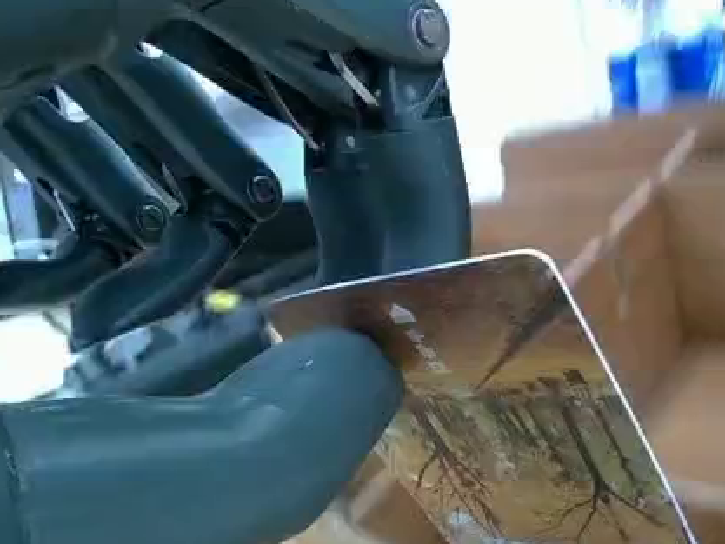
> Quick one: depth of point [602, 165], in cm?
26.4 centimeters.
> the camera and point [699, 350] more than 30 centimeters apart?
No.
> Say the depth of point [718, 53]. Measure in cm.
41.8 centimeters.
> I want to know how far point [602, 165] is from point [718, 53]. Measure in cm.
20.8 centimeters.
